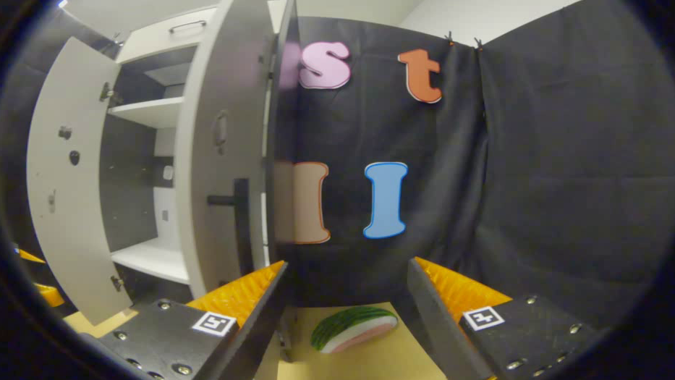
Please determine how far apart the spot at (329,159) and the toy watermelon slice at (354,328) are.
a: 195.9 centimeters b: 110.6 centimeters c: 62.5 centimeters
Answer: c
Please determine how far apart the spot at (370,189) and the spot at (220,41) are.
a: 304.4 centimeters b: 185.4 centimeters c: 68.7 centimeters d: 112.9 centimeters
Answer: c
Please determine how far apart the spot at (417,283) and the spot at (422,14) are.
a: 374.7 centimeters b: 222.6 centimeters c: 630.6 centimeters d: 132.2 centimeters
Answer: b
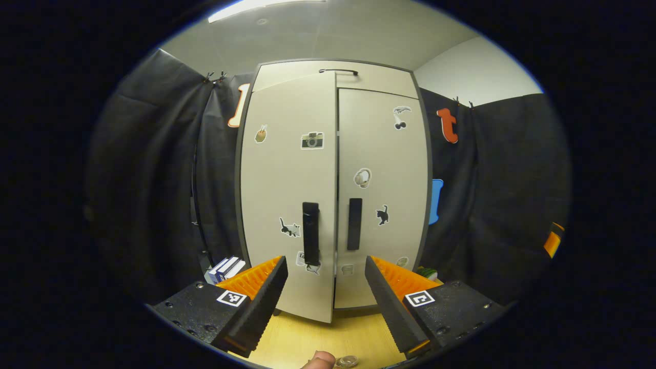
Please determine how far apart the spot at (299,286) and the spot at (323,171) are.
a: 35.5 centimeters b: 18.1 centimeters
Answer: a
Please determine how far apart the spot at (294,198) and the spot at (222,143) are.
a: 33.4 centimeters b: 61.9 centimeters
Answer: b
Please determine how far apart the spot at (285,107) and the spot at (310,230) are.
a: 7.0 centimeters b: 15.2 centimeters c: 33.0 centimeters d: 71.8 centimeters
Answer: c
